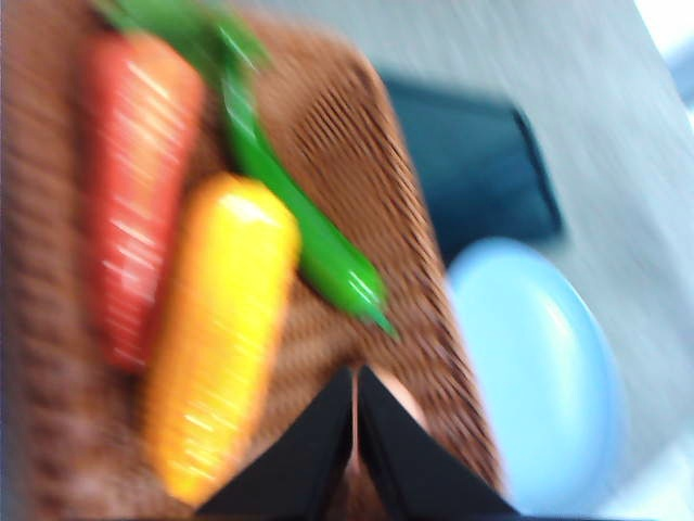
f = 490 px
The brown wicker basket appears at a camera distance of 16 centimeters.
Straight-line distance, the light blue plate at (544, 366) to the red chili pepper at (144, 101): 35 centimeters.
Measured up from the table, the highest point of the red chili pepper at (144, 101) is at 6 centimeters.
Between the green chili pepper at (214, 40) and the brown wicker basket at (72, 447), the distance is 19 centimeters.
